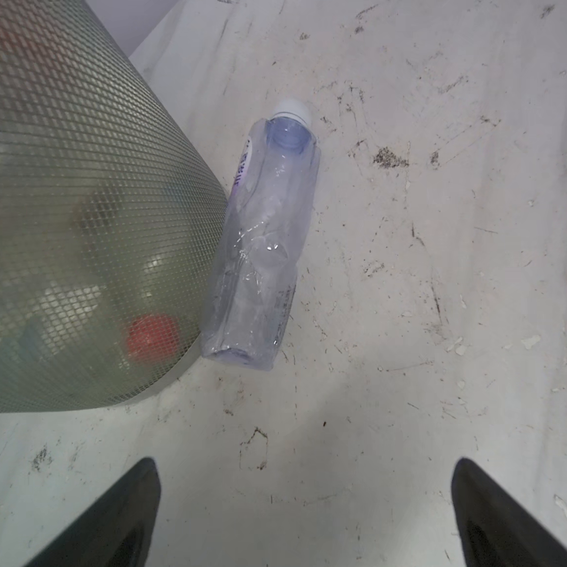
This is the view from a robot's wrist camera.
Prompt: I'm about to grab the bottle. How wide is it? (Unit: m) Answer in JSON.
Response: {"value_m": 0.054}

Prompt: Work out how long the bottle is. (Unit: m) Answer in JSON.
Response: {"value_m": 0.182}

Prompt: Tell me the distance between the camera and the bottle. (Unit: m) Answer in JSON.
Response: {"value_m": 0.202}

